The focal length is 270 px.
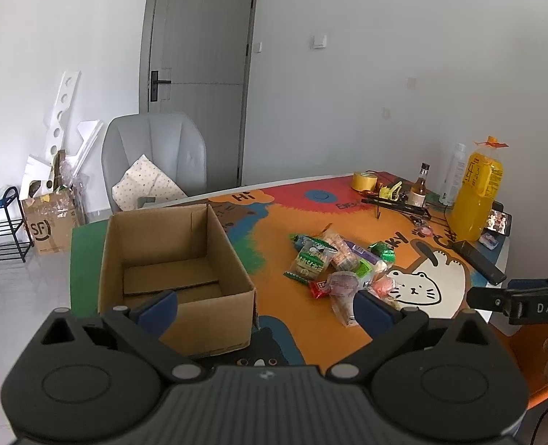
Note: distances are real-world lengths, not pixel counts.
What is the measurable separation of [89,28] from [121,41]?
0.932ft

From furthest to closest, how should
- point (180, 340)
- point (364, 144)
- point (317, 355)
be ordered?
point (364, 144)
point (317, 355)
point (180, 340)

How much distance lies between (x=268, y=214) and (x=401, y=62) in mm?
976

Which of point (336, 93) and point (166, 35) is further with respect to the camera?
point (166, 35)

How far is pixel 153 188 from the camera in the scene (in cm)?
106.0

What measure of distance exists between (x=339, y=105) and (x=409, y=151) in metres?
0.480

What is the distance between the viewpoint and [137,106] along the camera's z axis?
5.380 ft

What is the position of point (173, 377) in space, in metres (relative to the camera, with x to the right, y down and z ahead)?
(-0.024, 0.038, 0.055)

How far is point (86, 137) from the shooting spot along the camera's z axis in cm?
140.8

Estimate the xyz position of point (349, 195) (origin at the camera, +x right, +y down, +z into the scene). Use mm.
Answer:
(227, -81, 792)

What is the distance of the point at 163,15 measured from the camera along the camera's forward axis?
138.9cm

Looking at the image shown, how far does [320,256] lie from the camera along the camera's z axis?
0.430m

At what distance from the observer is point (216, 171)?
227.8cm

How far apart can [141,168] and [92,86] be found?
3.382 feet

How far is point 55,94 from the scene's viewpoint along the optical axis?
3.963ft

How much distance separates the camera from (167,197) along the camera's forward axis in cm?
109.4

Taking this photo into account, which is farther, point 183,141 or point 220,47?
point 220,47

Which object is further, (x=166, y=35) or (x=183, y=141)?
(x=166, y=35)

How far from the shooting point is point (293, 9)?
1398 millimetres

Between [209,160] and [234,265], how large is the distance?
2025 millimetres

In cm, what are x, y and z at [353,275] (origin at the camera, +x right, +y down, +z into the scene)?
(11.6, 7.7, 37.8)

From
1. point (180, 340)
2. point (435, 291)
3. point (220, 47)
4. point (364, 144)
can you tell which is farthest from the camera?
point (220, 47)

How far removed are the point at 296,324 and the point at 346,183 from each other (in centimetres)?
64.1
